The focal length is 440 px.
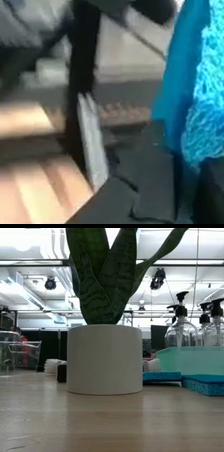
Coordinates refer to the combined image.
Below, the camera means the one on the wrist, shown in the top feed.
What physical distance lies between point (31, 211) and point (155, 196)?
1.750ft

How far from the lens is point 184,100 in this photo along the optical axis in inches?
3.33

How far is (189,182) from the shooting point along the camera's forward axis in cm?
8.9

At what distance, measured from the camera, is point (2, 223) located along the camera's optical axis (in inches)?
22.10

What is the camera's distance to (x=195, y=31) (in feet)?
0.305

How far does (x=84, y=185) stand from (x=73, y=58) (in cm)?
17.7

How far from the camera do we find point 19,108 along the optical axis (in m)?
0.770

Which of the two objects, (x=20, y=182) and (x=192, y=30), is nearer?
(x=192, y=30)

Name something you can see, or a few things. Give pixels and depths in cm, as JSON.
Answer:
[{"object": "flat blue sponge", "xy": [212, 80], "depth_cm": 8.3}]

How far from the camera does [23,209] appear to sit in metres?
0.581

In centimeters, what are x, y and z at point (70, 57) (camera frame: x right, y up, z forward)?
(-5.6, 7.6, 60.0)

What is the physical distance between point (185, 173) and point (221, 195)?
0.058 ft

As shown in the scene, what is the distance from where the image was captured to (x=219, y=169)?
3.13 inches

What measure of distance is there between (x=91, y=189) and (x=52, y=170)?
0.221 feet

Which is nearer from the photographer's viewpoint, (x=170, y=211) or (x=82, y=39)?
(x=170, y=211)

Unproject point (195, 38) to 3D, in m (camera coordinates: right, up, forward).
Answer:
(0.018, 0.016, 0.091)

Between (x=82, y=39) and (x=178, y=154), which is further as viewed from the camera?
(x=82, y=39)

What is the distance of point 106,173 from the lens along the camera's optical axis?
0.620 m
